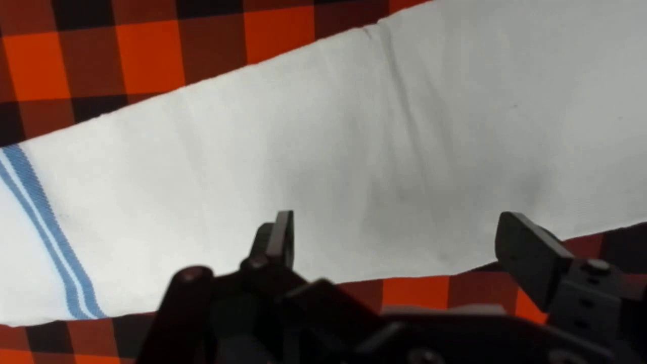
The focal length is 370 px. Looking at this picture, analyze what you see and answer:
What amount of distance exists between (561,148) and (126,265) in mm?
292

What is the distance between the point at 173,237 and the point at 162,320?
178mm

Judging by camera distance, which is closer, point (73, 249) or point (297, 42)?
point (297, 42)

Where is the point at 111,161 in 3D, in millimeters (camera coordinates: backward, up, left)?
(-249, 14, 142)

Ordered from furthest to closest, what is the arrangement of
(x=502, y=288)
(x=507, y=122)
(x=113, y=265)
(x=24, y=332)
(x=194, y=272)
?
(x=24, y=332)
(x=113, y=265)
(x=502, y=288)
(x=507, y=122)
(x=194, y=272)

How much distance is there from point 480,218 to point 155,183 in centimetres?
20.9

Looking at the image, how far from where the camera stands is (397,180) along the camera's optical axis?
224mm

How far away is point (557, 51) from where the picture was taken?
193 mm

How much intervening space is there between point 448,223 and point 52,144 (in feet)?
0.879

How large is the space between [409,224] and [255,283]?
14.3cm

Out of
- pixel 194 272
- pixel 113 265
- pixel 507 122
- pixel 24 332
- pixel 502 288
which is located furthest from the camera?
pixel 24 332

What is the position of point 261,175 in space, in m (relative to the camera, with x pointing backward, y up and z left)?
(-0.236, 0.004, 0.039)

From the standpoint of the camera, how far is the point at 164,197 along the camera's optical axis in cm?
24.9

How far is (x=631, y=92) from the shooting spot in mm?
193

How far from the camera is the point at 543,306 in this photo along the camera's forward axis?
0.431 ft

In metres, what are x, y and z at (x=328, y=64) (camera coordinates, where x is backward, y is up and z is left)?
(-0.213, 0.068, -0.003)

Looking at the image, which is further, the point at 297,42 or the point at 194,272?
the point at 297,42

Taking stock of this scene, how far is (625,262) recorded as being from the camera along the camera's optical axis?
21.6 cm

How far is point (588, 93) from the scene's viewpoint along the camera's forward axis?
19.6cm

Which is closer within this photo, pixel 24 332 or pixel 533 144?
pixel 533 144

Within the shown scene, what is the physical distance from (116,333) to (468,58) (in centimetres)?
32.0

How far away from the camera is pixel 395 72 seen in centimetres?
20.8

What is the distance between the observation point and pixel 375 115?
216 mm
